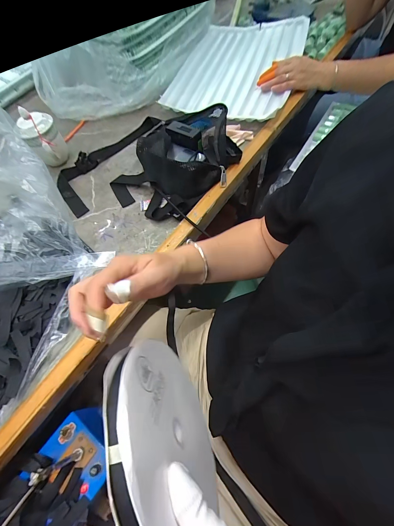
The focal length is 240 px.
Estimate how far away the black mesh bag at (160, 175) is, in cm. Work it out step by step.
Edge pixels: (57, 188), (242, 152)
Real size across the view: about 41.8 cm
Size in pixels = sqrt((242 - 57)^2 + (188 - 152)^2) = 188 px
Depth = focal length * real size / size in pixels = 240 * 41.8 / 188 = 53.4 cm
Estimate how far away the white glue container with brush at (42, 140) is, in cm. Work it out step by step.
Edge pixels: (21, 106), (54, 167)
Real size across the view: about 15.7 cm
Size in pixels = sqrt((54 - 21)^2 + (167 - 106)^2) = 69 px
Depth = focal length * real size / size in pixels = 240 * 15.7 / 69 = 54.6 cm
